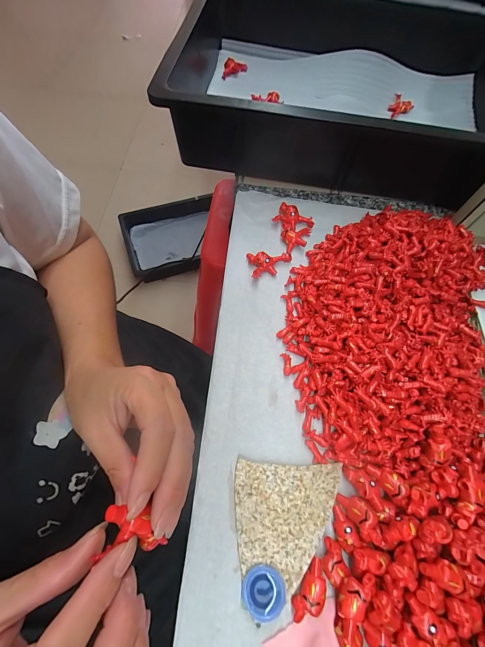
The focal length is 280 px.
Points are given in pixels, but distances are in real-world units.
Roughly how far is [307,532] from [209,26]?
2.253 feet

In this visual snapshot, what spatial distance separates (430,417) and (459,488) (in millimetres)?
50

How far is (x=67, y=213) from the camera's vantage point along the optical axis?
27.9cm

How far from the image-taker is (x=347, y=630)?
0.599ft

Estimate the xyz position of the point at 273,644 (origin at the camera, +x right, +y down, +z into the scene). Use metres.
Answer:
(0.021, 0.218, 0.192)

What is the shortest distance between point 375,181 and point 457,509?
354 mm

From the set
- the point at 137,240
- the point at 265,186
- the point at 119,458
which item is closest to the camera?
the point at 119,458

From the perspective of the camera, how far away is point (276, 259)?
319 millimetres

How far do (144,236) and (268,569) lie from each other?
4.032 feet

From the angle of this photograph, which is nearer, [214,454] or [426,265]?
[214,454]

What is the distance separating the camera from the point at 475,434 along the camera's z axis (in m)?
0.24

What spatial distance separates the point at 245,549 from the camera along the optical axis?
21.0 cm

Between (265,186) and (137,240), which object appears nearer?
(265,186)

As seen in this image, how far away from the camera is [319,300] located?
0.946 feet

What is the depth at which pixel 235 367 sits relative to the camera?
270 millimetres

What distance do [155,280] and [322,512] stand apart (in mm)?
1055

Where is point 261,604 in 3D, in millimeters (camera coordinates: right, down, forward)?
(13, 195, 196)

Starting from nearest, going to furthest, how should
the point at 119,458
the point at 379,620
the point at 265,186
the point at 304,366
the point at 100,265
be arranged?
the point at 119,458 → the point at 379,620 → the point at 304,366 → the point at 100,265 → the point at 265,186

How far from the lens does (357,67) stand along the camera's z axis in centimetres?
42.8

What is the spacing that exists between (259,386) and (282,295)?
0.10m

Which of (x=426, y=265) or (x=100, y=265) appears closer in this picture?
(x=426, y=265)

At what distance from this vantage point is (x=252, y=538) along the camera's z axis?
213mm

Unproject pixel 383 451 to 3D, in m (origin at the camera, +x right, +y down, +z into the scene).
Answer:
(0.115, 0.104, 0.231)
